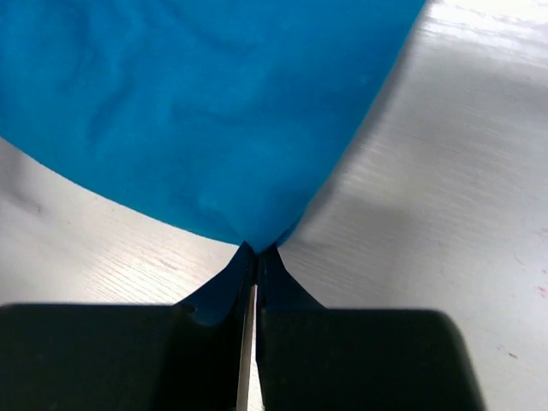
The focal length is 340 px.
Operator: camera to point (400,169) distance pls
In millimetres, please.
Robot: 117
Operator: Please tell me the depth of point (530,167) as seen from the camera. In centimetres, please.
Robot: 10.2
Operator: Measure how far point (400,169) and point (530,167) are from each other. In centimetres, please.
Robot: 3.8
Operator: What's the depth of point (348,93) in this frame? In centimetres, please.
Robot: 11.3
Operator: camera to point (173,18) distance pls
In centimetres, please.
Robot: 12.9
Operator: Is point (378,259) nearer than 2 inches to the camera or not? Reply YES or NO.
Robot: NO
